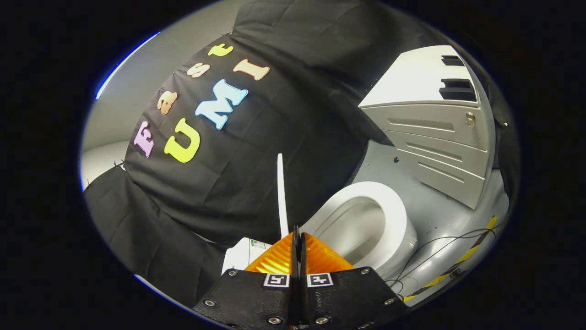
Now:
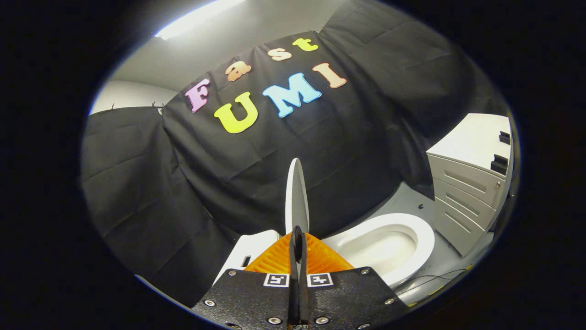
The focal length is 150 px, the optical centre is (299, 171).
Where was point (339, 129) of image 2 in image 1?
[277, 117]
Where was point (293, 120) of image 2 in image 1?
[231, 126]
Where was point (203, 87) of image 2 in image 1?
[145, 130]
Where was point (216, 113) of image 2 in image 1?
[165, 150]
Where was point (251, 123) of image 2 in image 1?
[197, 145]
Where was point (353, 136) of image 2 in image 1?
[296, 119]
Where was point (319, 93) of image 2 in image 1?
[246, 91]
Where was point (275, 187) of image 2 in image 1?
[245, 194]
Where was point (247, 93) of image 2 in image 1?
[182, 120]
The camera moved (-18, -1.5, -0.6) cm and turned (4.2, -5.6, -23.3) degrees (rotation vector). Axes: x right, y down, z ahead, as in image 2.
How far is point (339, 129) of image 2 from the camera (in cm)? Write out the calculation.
In image 1: (277, 117)
Lens distortion: too large to triangulate
Estimated depth ≈ 104.5 cm
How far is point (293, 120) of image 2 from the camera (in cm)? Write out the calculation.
In image 1: (231, 126)
Lens distortion: too large to triangulate
Estimated depth ≈ 100.5 cm
